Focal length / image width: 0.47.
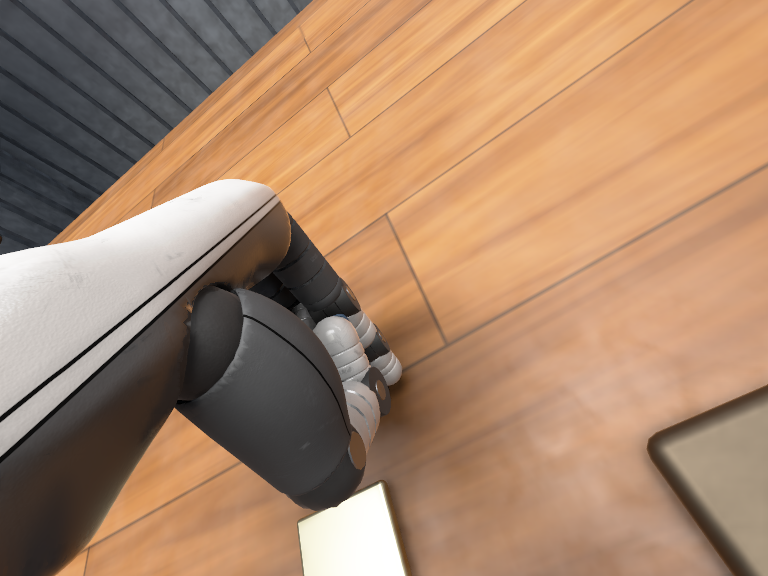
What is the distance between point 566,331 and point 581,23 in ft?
0.89

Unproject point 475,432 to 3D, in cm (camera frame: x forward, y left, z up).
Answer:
(20.8, -5.1, -8.0)

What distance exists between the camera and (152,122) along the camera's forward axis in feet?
7.89

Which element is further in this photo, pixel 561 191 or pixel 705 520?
pixel 561 191

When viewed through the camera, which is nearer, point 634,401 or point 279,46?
point 634,401

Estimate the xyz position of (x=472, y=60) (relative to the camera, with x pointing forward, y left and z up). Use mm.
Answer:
(364, -86, 221)

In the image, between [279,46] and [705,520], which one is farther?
[279,46]

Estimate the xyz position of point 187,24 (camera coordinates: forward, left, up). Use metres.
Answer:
(2.087, 1.096, 1.469)

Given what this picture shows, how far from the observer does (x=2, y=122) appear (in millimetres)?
2186

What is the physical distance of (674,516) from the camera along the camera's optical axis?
154 mm

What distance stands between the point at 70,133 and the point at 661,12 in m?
3.06

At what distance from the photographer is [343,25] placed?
1.875ft

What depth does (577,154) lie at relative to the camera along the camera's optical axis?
25.5 cm

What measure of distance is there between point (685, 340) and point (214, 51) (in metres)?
2.75

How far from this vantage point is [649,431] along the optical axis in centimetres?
17.0

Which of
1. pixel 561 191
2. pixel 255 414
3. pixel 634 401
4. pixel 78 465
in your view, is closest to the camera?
pixel 78 465

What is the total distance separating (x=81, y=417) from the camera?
65 millimetres

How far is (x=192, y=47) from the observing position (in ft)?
7.15

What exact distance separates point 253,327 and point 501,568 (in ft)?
0.55

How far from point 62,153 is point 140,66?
0.80 meters

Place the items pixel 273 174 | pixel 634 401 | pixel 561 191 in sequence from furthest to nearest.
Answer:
1. pixel 273 174
2. pixel 561 191
3. pixel 634 401

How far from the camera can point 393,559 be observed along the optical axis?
0.633 feet

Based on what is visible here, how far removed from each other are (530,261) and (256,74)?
2.166 feet
